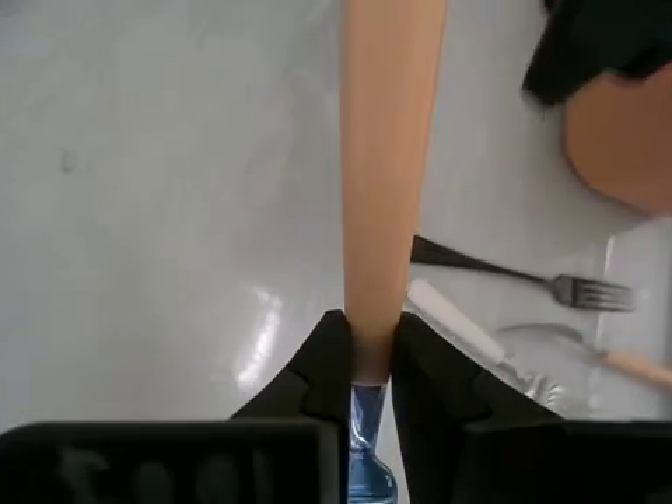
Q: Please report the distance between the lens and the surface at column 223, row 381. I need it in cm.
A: 23.0 centimetres
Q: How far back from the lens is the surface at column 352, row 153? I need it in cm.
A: 6.5 centimetres
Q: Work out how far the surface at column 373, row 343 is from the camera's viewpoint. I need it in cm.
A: 8.7 centimetres
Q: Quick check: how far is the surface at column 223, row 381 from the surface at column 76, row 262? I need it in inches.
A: 3.6 inches
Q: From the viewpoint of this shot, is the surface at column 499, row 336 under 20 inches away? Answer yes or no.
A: yes
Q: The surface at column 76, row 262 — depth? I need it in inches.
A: 8.5 inches
